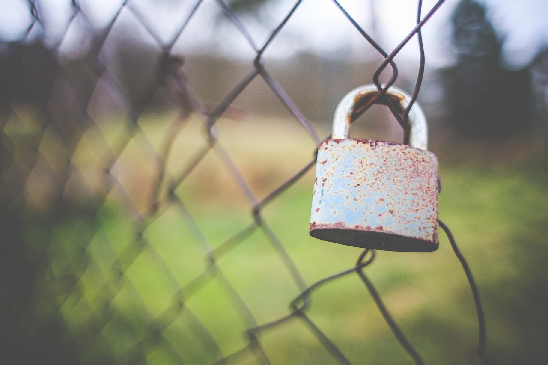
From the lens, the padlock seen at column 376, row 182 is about 13.5cm away.
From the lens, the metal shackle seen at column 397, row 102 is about 16.1cm away.
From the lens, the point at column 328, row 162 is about 14.4cm away.
